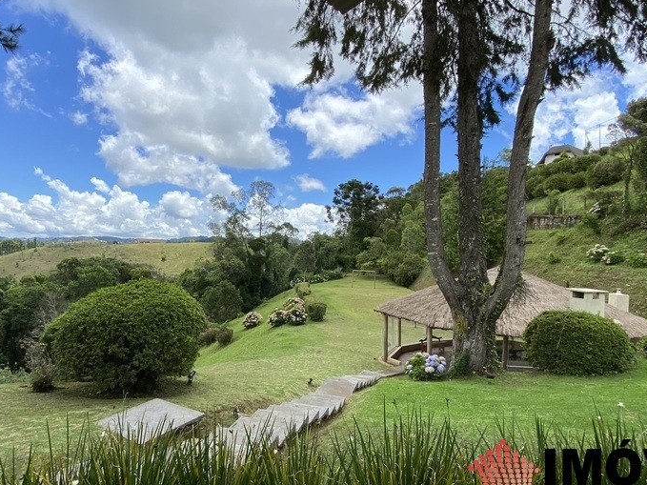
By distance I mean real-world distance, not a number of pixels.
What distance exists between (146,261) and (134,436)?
195ft

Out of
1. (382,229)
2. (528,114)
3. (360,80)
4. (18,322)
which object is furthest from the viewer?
(382,229)

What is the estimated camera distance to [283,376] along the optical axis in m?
7.78

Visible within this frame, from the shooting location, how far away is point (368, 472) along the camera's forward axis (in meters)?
1.74

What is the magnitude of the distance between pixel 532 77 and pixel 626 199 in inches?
579

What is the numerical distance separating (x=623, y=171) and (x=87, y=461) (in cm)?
3149

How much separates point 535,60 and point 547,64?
234mm

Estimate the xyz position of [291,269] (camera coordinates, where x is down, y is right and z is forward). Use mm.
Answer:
(2266, -2825, 34037)

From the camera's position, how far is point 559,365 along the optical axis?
8005mm

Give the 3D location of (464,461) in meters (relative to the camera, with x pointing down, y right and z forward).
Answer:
(0.96, 0.61, 1.82)

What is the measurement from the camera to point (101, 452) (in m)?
1.71

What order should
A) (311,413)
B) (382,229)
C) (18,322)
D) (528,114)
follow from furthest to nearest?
(382,229)
(18,322)
(528,114)
(311,413)

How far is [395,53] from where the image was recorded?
25.4ft

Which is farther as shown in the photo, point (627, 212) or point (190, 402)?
point (627, 212)

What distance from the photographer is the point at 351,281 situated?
3096 centimetres

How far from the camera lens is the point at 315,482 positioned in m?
1.73

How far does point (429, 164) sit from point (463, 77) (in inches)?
60.1

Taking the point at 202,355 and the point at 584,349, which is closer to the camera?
the point at 584,349

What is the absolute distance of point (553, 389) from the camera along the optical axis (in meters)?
6.63

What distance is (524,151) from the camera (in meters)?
6.93

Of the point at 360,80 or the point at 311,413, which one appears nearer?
the point at 311,413

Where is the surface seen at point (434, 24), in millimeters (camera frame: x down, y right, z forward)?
(-3674, 1852, 7089)

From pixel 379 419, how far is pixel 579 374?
17.4 feet
